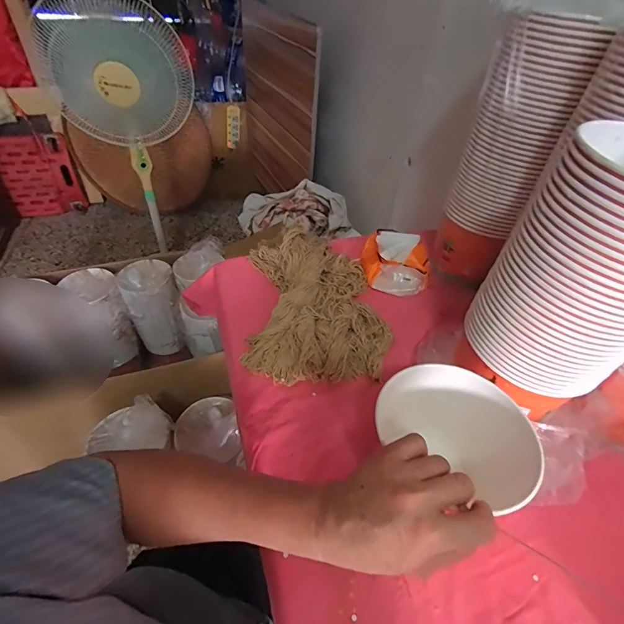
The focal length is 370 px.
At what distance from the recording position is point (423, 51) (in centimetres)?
92.4

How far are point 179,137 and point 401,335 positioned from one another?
1.861 m

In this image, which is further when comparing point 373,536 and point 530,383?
point 530,383

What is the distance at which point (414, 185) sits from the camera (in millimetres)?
1134

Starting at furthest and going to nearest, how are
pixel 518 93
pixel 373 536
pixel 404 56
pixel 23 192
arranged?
pixel 23 192, pixel 404 56, pixel 518 93, pixel 373 536

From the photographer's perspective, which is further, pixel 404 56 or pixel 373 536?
pixel 404 56

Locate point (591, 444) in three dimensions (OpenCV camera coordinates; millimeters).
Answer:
(368, 174, 482)

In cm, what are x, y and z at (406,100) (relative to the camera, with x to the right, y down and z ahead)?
(26.5, -59.3, 102.8)

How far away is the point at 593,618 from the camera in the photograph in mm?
380

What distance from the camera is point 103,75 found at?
3.438ft

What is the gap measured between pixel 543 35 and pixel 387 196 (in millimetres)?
766

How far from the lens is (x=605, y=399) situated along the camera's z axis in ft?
1.478

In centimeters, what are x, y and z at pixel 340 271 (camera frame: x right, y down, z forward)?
(5.4, -7.8, 70.1)

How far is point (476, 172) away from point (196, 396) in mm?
785

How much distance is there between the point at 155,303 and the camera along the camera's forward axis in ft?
3.853

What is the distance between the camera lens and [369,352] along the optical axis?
0.591 m

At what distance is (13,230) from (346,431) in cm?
246.7

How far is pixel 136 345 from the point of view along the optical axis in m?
1.299

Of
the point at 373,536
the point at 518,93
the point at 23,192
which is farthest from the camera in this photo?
the point at 23,192

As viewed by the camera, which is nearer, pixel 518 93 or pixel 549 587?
pixel 549 587

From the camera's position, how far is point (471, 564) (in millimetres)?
411

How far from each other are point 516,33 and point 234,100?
6.565 ft

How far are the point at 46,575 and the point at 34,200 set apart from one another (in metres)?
2.492
